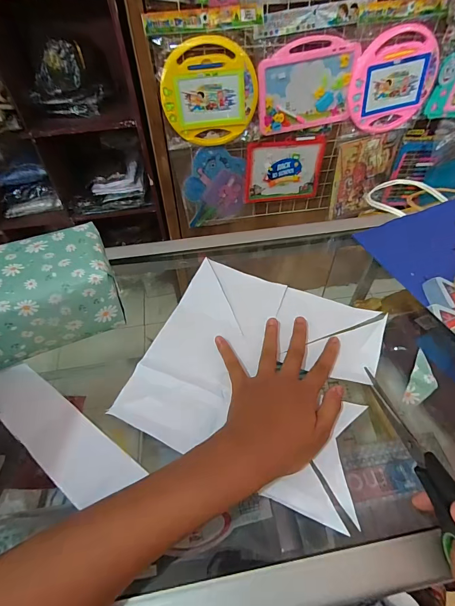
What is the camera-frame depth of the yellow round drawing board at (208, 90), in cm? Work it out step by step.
Opposite edges: (208, 34), (208, 146)
Actual span parallel to the image plane ≈ 33.7 cm
Apparent span = 146 − 34 = 112 px
Focal length ≈ 330 px
Distance = focal length × actual span ÷ apparent span = 330 × 33.7 ÷ 112 = 99.3 cm
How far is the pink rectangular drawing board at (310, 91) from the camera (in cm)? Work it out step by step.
Opposite edges: (257, 79), (350, 79)
Actual span parallel to the image plane ≈ 28.3 cm
Apparent span = 350 − 257 = 93 px
Distance = focal length × actual span ÷ apparent span = 330 × 28.3 ÷ 93 = 100.4 cm
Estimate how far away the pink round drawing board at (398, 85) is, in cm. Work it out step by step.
Opposite edges: (395, 25), (394, 129)
Actual span parallel to the image plane ≈ 32.3 cm
Apparent span = √((395 − 394)² + (129 − 25)²) = 104 px
Distance = focal length × actual span ÷ apparent span = 330 × 32.3 ÷ 104 = 102.5 cm
